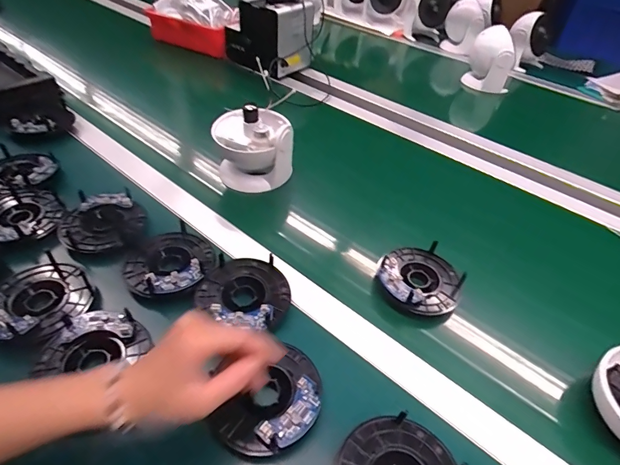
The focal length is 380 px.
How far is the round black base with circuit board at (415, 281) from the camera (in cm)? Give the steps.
Opposite edges: (374, 276), (466, 276)
True size ≈ 11.5 cm
Size in the image = 466 - 374 = 92 px
Depth = focal length × true size / size in the image = 380 × 11.5 / 92 = 47.5 cm
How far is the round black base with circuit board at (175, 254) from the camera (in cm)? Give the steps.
Opposite edges: (197, 235), (137, 296)
True size ≈ 10.1 cm
Size in the image = √((197 - 137)² + (296 - 235)²) = 86 px
Depth = focal length × true size / size in the image = 380 × 10.1 / 86 = 44.6 cm
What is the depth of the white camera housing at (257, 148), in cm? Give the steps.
Opposite edges: (252, 104), (252, 193)
True size ≈ 14.0 cm
Size in the image = 193 - 104 = 89 px
Depth = focal length × true size / size in the image = 380 × 14.0 / 89 = 59.8 cm
